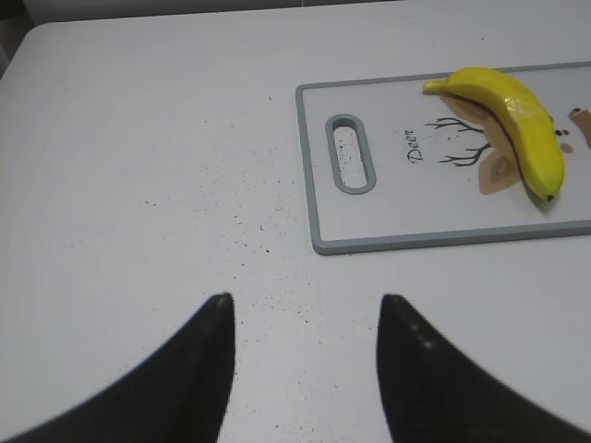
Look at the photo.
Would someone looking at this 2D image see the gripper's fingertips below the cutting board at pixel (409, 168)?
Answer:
yes
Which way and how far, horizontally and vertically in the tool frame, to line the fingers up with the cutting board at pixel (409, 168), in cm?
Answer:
10.3 cm right, 4.4 cm down
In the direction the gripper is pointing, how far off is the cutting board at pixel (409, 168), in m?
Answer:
0.323 m
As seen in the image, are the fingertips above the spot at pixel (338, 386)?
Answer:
yes
